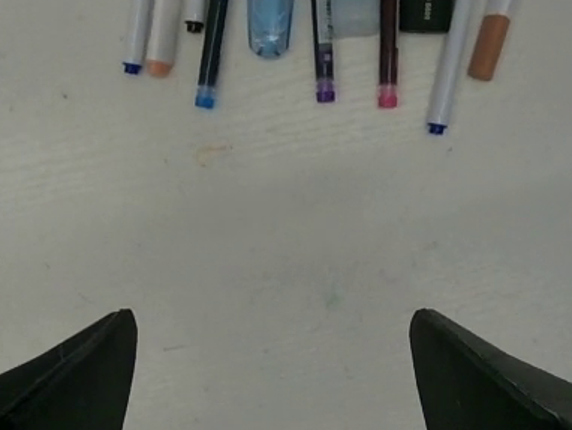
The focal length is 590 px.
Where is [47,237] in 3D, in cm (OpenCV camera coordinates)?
(-13.0, 1.2, 31.8)

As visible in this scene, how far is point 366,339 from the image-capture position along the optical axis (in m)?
0.317

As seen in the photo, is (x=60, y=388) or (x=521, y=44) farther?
(x=521, y=44)

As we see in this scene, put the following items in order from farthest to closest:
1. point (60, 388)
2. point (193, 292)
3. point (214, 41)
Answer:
point (193, 292)
point (214, 41)
point (60, 388)

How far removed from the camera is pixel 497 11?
289mm

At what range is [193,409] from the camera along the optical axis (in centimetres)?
32.6

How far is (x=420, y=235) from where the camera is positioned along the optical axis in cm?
30.9

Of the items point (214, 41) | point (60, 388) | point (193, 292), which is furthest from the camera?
point (193, 292)

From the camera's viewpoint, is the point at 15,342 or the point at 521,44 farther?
the point at 15,342

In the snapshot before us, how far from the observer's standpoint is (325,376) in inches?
12.60

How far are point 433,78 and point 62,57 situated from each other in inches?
7.56

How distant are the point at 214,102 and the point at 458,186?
0.437ft

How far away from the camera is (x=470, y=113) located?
0.301 metres

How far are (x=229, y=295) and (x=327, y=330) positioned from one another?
2.19 inches

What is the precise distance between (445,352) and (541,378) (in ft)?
0.080

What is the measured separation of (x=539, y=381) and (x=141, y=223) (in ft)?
0.819

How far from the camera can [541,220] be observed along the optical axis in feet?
1.003

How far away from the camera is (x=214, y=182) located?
311 millimetres

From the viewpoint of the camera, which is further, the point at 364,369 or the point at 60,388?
the point at 364,369

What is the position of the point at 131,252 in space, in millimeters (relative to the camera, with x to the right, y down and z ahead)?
(-84, 20, 317)

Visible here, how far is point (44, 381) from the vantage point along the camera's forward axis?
94 millimetres

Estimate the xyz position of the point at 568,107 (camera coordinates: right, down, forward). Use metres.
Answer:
(0.143, -0.054, 0.299)

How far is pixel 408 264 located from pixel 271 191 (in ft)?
0.267
